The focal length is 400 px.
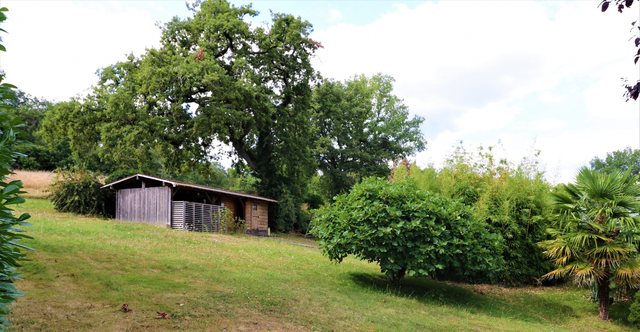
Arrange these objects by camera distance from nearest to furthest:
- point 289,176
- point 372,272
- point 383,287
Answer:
1. point 383,287
2. point 372,272
3. point 289,176

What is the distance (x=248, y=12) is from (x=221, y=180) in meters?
33.3

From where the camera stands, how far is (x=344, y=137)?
3800 cm

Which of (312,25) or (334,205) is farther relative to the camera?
(312,25)

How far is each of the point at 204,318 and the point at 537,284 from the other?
11.9m

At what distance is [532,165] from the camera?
1541cm

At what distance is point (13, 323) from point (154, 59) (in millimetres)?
20810

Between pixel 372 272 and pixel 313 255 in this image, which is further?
pixel 313 255

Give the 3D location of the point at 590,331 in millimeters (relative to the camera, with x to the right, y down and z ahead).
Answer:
(6758, 4151, 10055)

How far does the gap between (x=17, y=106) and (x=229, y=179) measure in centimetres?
2710

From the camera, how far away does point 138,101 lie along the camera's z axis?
2392 cm

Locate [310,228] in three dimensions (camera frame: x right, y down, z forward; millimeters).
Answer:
(-865, 5464, 35312)

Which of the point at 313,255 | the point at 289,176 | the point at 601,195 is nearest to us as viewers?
the point at 601,195

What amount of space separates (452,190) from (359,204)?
4794mm

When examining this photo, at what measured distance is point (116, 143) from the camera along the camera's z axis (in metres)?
25.9

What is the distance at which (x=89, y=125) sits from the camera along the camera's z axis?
84.0 feet

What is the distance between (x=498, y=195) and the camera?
45.9 ft

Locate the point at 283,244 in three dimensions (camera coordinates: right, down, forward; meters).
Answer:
(-1.96, 4.26, 21.81)

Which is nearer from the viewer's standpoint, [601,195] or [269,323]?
[269,323]

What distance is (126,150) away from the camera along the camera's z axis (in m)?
23.9

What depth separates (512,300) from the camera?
1266 cm

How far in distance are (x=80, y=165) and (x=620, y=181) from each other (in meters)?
31.6

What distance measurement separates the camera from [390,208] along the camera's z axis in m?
11.3
